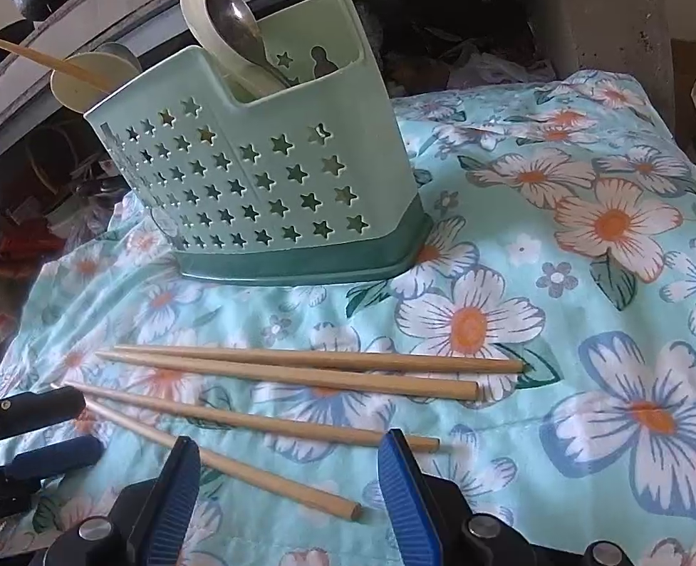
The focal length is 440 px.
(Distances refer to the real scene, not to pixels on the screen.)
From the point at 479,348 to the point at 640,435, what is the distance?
7.3 cm

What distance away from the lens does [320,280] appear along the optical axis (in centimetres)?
24.0

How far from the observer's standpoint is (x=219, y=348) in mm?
219

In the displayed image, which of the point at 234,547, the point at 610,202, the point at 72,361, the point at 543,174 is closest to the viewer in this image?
the point at 234,547

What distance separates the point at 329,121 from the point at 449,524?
0.159m

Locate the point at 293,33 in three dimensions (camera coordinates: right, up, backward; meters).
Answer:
(-0.025, 0.137, -0.210)

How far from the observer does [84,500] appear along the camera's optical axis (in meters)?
0.170

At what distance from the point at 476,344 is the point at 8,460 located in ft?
0.951

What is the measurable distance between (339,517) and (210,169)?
177 millimetres

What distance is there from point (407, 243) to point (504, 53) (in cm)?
57.7

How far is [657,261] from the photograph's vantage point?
0.529 ft

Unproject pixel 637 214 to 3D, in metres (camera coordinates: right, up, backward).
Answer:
(0.146, 0.038, -0.184)

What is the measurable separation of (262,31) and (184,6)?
2.52 inches

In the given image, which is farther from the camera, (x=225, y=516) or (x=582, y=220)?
(x=582, y=220)

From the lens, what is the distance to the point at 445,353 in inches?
6.85

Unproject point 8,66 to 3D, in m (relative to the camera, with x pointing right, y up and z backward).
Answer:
(-0.459, 0.334, -0.429)

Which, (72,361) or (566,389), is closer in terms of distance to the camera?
(566,389)

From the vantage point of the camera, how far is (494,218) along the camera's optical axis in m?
0.219

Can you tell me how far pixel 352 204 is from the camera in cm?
20.8

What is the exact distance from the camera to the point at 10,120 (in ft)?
1.689

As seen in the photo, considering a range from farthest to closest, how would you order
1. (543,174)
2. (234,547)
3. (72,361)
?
(72,361), (543,174), (234,547)

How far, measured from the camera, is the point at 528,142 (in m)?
0.268

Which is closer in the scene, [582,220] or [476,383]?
[476,383]
